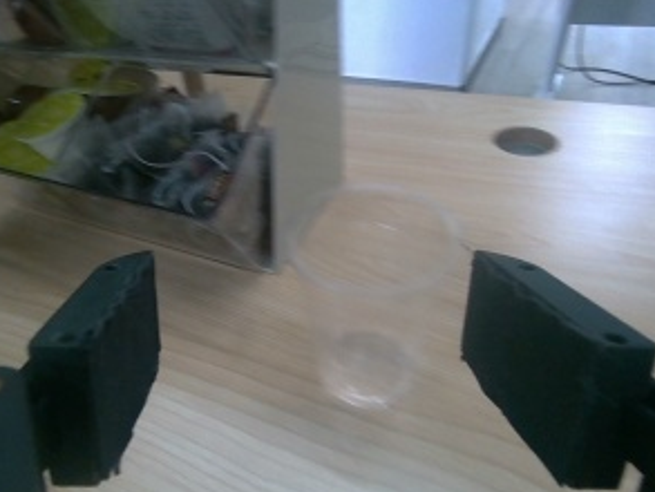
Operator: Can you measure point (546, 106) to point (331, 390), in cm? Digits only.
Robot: 36.5
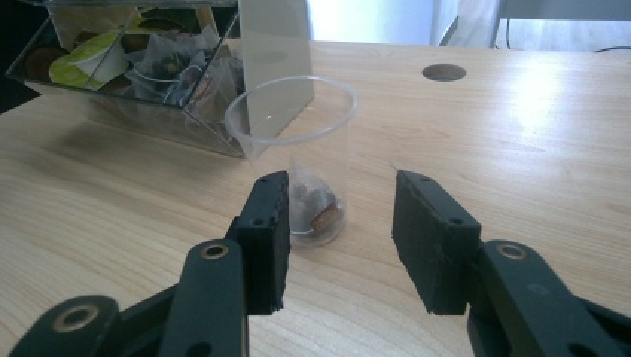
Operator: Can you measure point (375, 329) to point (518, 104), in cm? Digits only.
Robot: 26.9
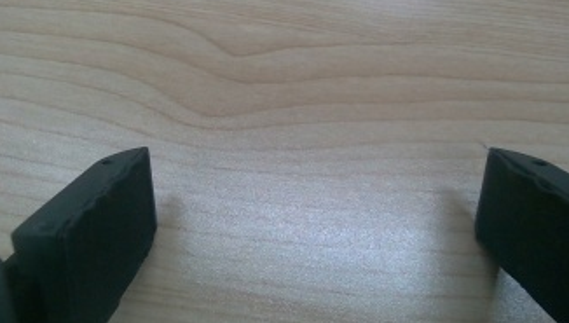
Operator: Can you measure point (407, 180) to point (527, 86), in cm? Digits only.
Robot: 5.6
